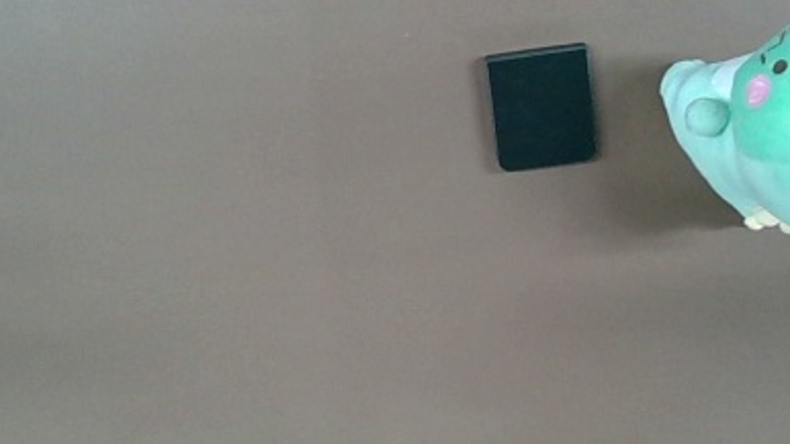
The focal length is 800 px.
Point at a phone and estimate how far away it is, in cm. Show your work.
Location: (541, 107)
Endpoints: (536, 50), (550, 165)
Span in pixels = sqrt((550 - 536)**2 + (165 - 50)**2) = 116 px
Real span ~ 8.4 cm
Depth = focal length * real span / span in pixels = 800 * 8.4 / 116 = 57.9 cm
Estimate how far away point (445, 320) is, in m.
0.614
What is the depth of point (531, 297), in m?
0.610
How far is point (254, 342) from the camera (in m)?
0.621
